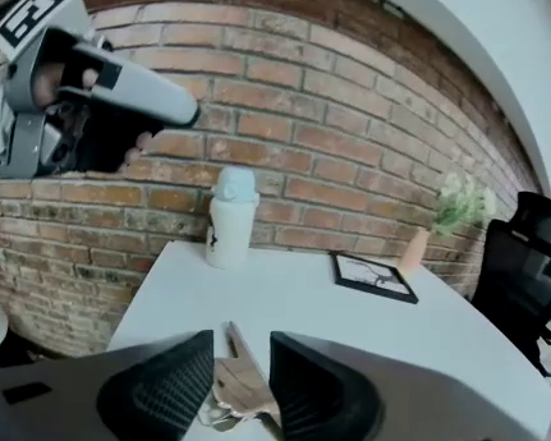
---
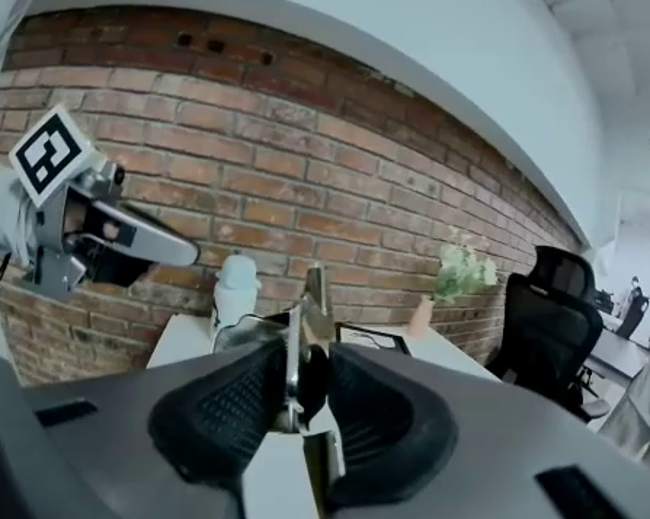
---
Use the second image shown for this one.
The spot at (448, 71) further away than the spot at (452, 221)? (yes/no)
no
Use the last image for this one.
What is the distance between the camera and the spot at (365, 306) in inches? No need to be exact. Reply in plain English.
It's roughly 25 inches from the lens.
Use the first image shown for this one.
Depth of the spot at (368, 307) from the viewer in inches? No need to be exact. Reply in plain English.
13 inches from the camera.
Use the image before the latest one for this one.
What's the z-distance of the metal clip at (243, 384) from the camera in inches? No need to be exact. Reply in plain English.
Around 6 inches.
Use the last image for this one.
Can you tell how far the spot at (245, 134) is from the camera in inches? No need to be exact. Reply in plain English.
About 16 inches.
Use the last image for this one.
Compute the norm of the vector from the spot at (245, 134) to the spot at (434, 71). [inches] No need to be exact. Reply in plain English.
That's roughly 17 inches.
